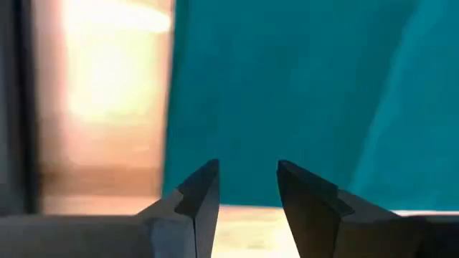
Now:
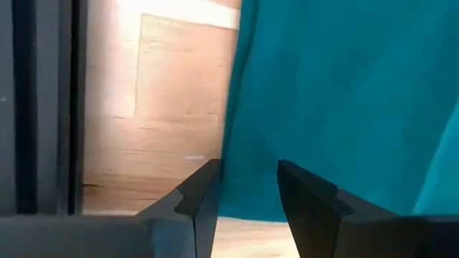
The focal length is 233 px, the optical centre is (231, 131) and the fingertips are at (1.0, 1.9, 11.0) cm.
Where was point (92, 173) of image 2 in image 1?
[47, 163]
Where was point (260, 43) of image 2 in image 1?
[193, 43]
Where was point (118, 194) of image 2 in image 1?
[73, 181]
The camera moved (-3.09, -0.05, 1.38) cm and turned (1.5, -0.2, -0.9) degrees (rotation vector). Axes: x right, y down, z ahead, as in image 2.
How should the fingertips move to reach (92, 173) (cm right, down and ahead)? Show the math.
Match in image 1: (47, 163)
Lens distortion: small
Without the rotation = (47, 163) rotated by (-1.5, 0.2, 0.9) degrees = (47, 166)
Shift in x = 47 - 92 = -45 px
Pixels from centre = 47 - 231 = -184 px
Depth = (focal length × move right - pixels from centre × move ahead) / shift = (233 × (-3.09) - (-184) × 1.38) / (-45) = (-719.97 - (-253.92)) / (-45) = -466.05 / (-45) = 10.4 cm
Right of the camera = (x - centre x) × depth / focal length = (92 - 231) × 10.4 / 233 = -6.2 cm
Down from the camera = (y - centre y) × depth / focal length = (173 - 131) × 10.4 / 233 = 1.9 cm
Offset = (right, down, depth) - fingertips = (-6.2, 1.9, 10.4) - (1.0, 1.9, 11.0) = (-7.2, 0.0, -0.6) cm
Between the fingers? no
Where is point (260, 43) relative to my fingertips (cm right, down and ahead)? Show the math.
Match in image 1: (193, 43)
Lens distortion: small
Without the rotation = (193, 43) rotated by (-1.5, 0.2, 0.9) degrees = (196, 49)
Shift in x = 196 - 260 = -64 px
Pixels from centre = 196 - 231 = -35 px
Depth = (focal length × move right - pixels from centre × move ahead) / shift = (233 × (-3.09) - (-35) × 1.38) / (-64) = (-719.97 - (-48.3)) / (-64) = -671.67 / (-64) = 10.5 cm
Right of the camera = (x - centre x) × depth / focal length = (260 - 231) × 10.5 / 233 = 1.3 cm
Down from the camera = (y - centre y) × depth / focal length = (43 - 131) × 10.5 / 233 = -4.0 cm
Offset = (right, down, depth) - fingertips = (1.3, -4.0, 10.5) - (1.0, 1.9, 11.0) = (0.3, -5.9, -0.5) cm
Between the fingers? no
